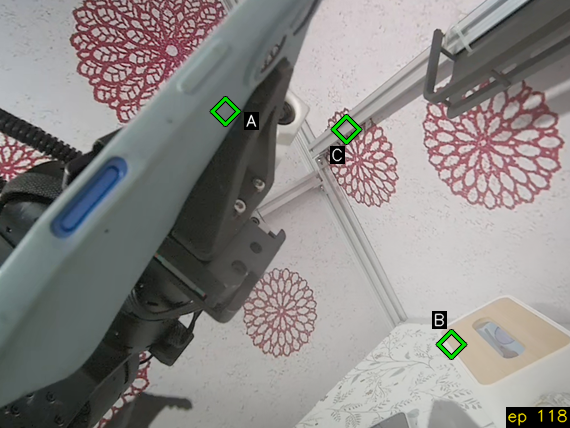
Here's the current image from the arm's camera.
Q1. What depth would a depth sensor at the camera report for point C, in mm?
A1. About 768 millimeters.

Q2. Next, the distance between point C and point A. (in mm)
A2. About 677 millimeters.

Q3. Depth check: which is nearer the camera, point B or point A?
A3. Point A.

